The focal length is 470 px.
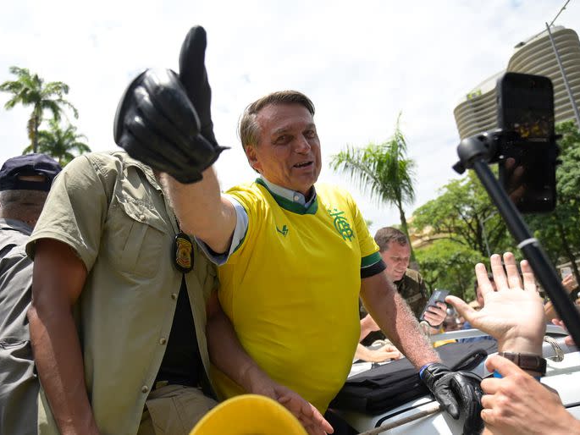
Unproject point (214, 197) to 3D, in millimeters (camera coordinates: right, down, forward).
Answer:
(-266, -70, 1636)

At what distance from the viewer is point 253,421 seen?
4.09ft

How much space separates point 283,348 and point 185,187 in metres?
0.91

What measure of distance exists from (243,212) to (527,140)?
113cm

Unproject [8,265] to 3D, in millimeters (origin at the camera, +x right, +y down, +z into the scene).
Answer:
(-1309, 223, 2150)

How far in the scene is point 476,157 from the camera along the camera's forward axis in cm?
111

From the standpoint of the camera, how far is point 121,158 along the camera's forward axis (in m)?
2.00

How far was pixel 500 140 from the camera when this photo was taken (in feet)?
3.89

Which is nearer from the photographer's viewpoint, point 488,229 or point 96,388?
point 96,388

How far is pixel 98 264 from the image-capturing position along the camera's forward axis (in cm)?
178

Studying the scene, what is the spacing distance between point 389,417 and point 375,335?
296 centimetres

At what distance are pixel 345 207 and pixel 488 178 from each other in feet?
5.20

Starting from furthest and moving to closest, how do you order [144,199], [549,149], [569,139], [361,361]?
[569,139] → [361,361] → [144,199] → [549,149]

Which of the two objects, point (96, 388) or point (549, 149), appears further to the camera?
point (96, 388)

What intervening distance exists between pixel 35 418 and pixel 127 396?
31 centimetres

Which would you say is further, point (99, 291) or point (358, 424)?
point (358, 424)

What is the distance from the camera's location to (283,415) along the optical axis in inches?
46.5

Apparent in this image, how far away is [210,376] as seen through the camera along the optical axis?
2027 millimetres

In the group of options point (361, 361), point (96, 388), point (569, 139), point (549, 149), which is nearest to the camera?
point (549, 149)

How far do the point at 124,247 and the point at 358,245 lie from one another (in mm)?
1277

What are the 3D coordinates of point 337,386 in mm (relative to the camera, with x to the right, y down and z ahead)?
(223, 797, 2196)

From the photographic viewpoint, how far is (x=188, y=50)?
1161 mm

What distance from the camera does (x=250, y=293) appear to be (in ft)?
6.78
